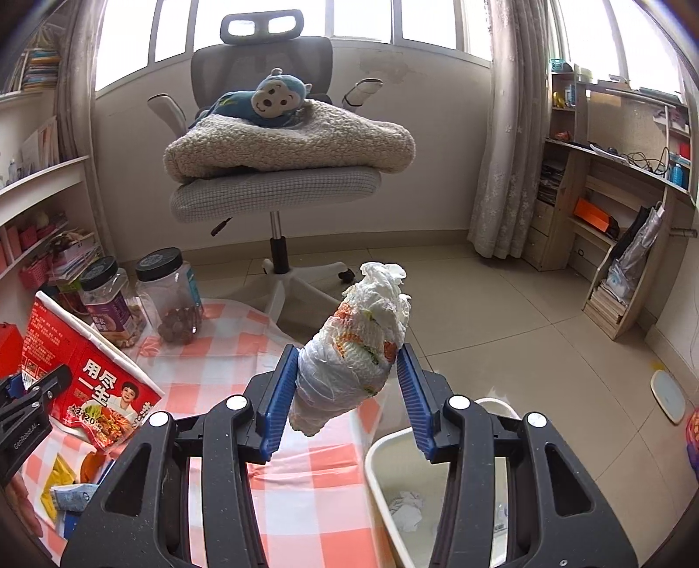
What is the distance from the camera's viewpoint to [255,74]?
2.325ft

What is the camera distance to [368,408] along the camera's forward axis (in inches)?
15.97

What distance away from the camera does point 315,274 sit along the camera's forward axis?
959 mm

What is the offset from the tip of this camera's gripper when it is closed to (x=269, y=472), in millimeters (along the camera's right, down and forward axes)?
(-94, 182, 121)

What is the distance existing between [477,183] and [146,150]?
5.701 feet

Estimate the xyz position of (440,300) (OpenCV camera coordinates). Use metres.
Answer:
(0.351, 0.056, 1.005)

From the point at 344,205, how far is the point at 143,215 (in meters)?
1.054

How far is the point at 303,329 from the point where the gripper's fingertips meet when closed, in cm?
75.1

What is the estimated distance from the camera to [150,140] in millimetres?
874

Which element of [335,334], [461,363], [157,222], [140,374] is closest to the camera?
[335,334]

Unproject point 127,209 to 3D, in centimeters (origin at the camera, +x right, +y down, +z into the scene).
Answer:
(-114.8, -39.3, 100.1)

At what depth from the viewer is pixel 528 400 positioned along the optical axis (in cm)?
58.9

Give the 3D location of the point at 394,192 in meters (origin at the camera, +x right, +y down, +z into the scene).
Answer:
(0.226, -0.467, 1.279)

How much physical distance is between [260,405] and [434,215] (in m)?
1.446

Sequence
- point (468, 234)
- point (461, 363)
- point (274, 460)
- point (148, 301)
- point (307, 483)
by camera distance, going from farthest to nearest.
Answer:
point (468, 234)
point (461, 363)
point (148, 301)
point (274, 460)
point (307, 483)

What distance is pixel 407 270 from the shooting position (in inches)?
47.28

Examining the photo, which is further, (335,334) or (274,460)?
(274,460)

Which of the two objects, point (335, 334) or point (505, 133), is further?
point (505, 133)

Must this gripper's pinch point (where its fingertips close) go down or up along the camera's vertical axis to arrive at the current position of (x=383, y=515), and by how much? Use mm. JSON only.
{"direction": "down", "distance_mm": 206}

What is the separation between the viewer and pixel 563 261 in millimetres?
1217

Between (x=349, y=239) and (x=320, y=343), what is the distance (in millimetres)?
1269

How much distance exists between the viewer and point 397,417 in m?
0.595

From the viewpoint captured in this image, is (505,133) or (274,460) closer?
(274,460)

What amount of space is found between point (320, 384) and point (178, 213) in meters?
0.486

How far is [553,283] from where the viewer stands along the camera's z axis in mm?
1112

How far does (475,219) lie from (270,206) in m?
1.133

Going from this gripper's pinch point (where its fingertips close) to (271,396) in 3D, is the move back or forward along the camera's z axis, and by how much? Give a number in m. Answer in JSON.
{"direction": "back", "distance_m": 0.050}
